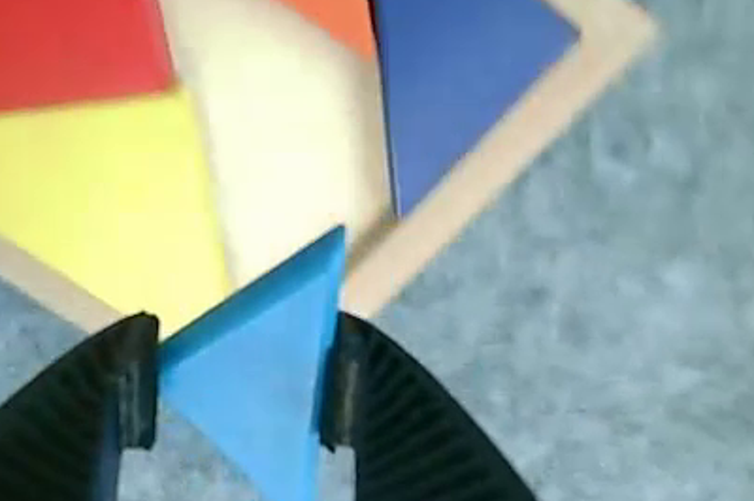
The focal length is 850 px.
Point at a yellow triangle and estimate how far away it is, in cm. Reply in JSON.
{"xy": [98, 187], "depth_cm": 17.0}
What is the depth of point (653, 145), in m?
0.167
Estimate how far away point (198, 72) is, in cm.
16.5
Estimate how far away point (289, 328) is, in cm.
11.1
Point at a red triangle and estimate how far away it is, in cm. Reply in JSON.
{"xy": [27, 8], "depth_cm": 15.3}
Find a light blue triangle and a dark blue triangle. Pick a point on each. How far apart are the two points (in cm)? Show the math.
Light blue triangle: at (242, 371), depth ~ 11.3 cm
Dark blue triangle: at (468, 36), depth ~ 15.1 cm
Gap across the image ~ 6.5 cm
Depth gap = 15.1 - 11.3 = 3.8 cm
Distance = sqrt(gap across the image**2 + depth gap**2) = sqrt(6.5**2 + 3.8**2) = 7.5 cm
